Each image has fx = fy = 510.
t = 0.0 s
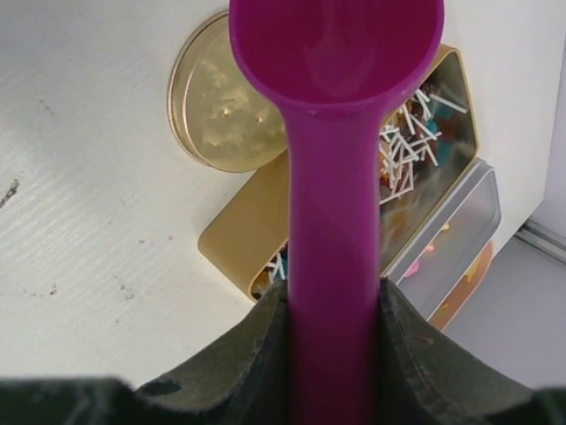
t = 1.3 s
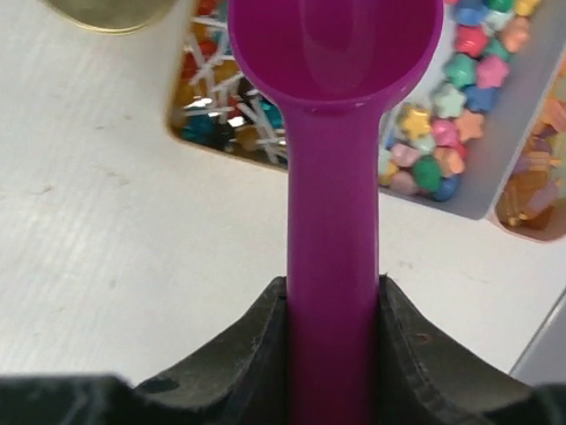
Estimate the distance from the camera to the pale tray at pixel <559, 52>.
I'd estimate 12 in.
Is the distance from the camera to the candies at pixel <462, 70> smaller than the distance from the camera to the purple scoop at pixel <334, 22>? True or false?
False.
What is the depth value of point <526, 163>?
It's 14 in away.
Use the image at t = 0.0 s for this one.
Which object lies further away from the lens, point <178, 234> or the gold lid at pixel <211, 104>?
Point <178, 234> is deeper.
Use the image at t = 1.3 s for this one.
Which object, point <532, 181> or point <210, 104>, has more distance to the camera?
The more distant is point <532, 181>.
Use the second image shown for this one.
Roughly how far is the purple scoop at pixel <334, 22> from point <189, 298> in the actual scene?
Just about 10 in.
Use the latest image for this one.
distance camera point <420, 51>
Around 5 in.
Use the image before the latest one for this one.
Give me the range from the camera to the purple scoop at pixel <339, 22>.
Roughly 5 in from the viewpoint.
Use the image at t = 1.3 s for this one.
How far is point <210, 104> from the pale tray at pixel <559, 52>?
About 9 in apart.
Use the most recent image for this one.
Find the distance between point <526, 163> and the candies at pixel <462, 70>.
That's roughly 3 in.
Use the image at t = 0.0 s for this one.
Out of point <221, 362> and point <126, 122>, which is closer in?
That would be point <221, 362>.
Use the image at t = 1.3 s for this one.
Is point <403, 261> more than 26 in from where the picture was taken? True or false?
False.
